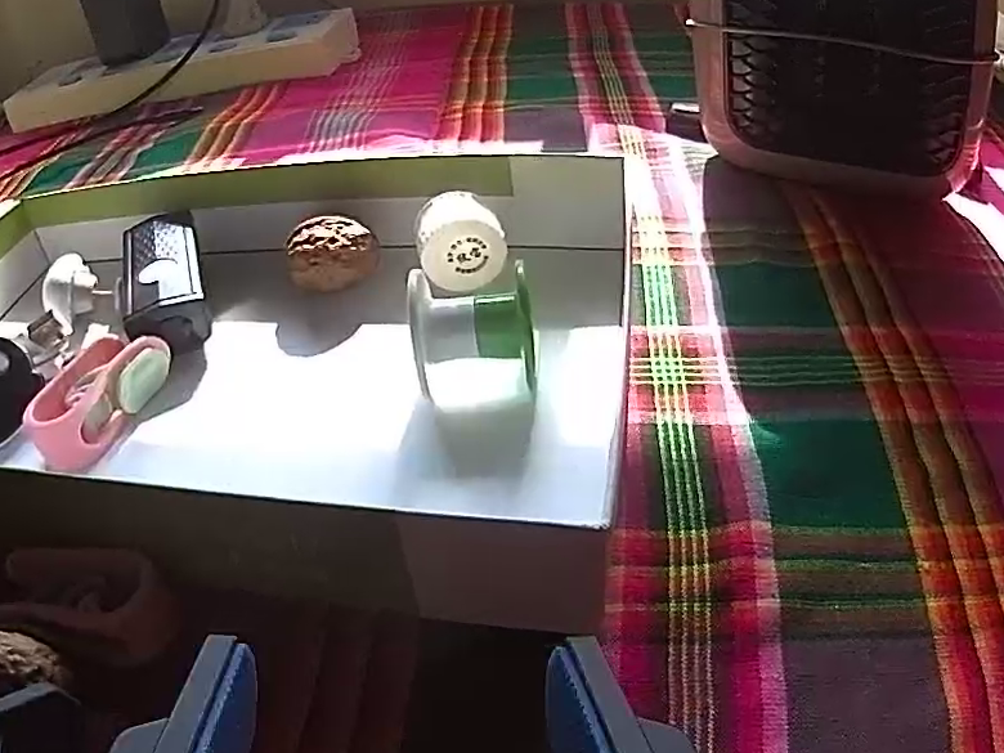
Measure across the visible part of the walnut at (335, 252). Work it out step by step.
True span: about 2.8 cm
Endpoints: (288, 260), (377, 245)
Span in the image = sqrt((377 - 288)^2 + (260 - 245)^2) = 90 px
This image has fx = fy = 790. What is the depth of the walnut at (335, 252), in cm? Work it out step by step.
Distance from the camera = focal length * true span / span in the image = 790 * 2.8 / 90 = 24.6 cm
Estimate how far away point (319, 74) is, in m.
0.436
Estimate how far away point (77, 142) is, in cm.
41.2
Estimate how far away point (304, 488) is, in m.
0.198
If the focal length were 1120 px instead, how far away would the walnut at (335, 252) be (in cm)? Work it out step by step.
Distance from the camera = focal length * true span / span in the image = 1120 * 2.8 / 90 = 34.8 cm
